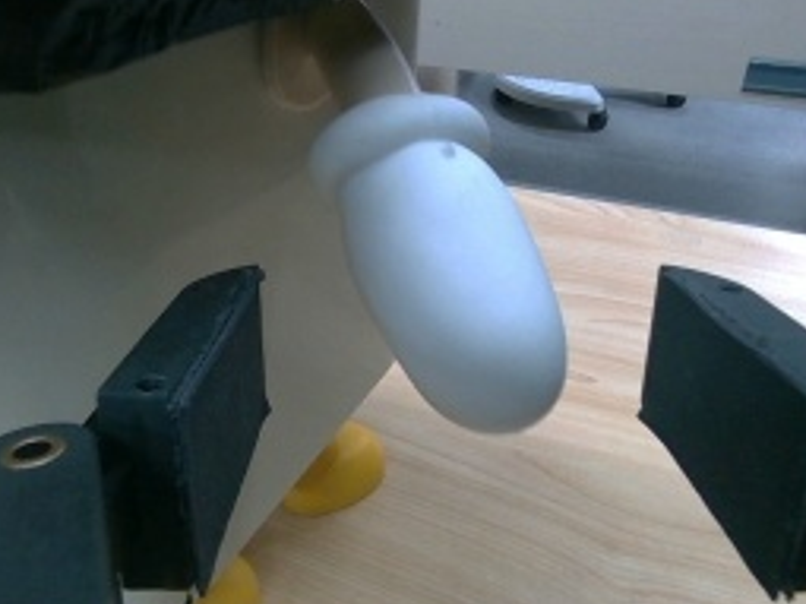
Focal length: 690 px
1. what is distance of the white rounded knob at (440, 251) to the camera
Approx. 3.7 in.
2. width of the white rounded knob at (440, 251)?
Approx. 1.0 in.
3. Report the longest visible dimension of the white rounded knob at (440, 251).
Approx. 2.0 in.
